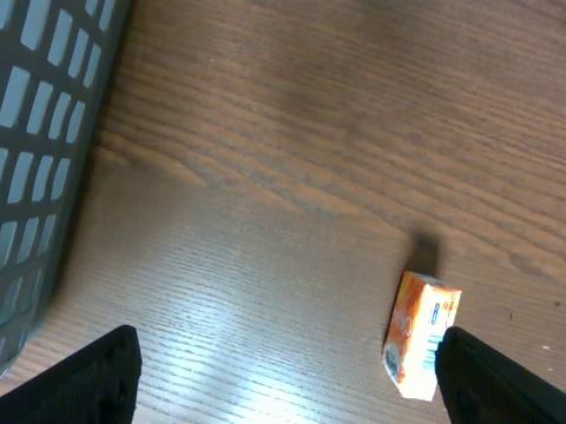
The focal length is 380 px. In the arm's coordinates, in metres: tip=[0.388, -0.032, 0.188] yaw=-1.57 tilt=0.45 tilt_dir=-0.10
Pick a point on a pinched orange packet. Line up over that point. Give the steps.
Pinched orange packet: at (426, 306)
Going straight down, the gripper lands at: (272, 254)
Error right in the picture ≈ 0.098 m
Error up in the picture ≈ -0.027 m
Picture right, in the arm's axes = (cos(yaw), sin(yaw)) = (cos(-1.57), sin(-1.57)) = (0.001, -1.000)
Picture up, in the arm's axes = (-sin(yaw), cos(yaw)) = (1.000, 0.001)
Move = error right × picture right + error up × picture up = 0.098 × (0.001, -1.000) + (-0.027) × (1.000, 0.001) = (-0.027, -0.098) m
New position = tip + move = (0.388, -0.032) + (-0.027, -0.098) = (0.361, -0.130) m
Distance to move = √((-0.027)² + (-0.098)²) = 0.102 m
Lined up to begin with (within 0.02 m)? 0.102 ≥ 0.02, so no
